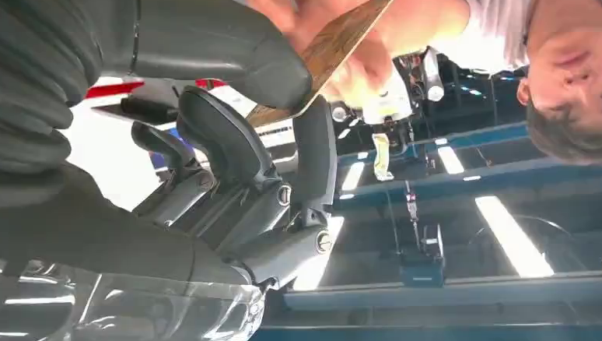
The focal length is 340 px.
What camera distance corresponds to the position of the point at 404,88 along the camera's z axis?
1.912 metres

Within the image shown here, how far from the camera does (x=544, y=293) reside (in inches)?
86.30

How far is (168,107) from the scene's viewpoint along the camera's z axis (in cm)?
125.1

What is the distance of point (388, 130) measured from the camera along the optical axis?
206.5 cm

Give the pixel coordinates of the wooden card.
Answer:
(331, 50)

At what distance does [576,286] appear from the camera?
2139 millimetres

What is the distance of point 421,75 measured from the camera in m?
1.959

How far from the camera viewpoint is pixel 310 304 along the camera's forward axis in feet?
8.713

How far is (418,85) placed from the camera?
196.5 centimetres
